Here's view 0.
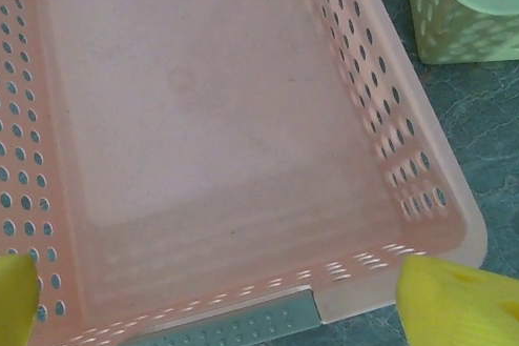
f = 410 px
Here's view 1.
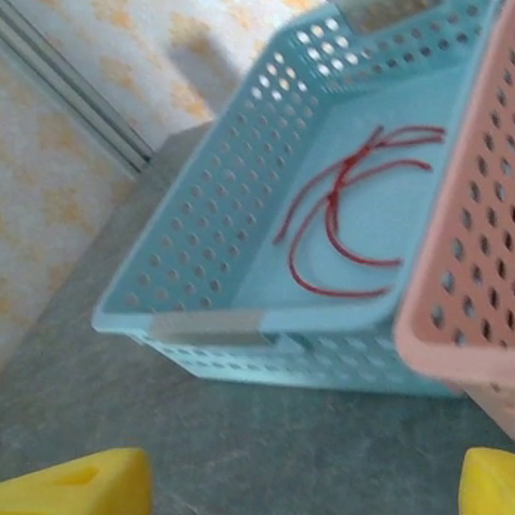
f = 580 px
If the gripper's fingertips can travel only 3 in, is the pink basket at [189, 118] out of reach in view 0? Yes.
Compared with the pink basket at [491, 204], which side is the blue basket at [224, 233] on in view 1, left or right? Left.
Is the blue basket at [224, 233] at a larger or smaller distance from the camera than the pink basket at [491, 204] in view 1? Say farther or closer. Farther.
